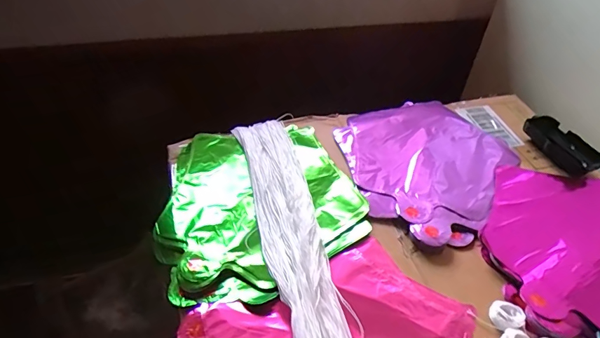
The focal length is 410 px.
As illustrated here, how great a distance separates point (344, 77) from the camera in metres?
1.145

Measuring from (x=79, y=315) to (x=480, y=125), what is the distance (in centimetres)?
95.9

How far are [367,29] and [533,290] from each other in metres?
0.772

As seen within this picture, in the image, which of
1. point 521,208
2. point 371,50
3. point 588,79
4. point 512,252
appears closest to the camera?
point 512,252

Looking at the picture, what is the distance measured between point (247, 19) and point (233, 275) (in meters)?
0.661

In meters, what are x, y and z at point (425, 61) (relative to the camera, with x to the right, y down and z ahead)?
(0.373, -0.319, 1.209)

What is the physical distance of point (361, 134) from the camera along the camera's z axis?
610mm

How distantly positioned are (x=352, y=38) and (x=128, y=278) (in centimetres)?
80.4

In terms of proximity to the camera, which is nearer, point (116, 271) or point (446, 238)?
point (446, 238)

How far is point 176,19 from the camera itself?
2.705ft

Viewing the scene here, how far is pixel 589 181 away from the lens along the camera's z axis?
0.563m

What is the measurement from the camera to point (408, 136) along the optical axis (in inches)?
23.85

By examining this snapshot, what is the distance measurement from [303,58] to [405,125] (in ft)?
1.499

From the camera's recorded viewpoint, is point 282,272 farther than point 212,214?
No

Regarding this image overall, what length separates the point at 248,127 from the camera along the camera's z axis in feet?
2.005

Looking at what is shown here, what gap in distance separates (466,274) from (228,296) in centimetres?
25.7

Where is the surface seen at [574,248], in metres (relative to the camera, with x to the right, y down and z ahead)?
(0.314, 0.091, 0.466)

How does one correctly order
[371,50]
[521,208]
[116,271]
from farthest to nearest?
[371,50] > [116,271] > [521,208]

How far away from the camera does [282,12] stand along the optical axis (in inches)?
37.61

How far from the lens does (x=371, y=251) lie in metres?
0.452

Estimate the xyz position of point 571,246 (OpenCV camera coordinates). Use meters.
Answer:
(0.313, 0.089, 0.469)

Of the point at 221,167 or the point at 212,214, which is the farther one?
the point at 221,167

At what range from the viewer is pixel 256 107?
1109 mm
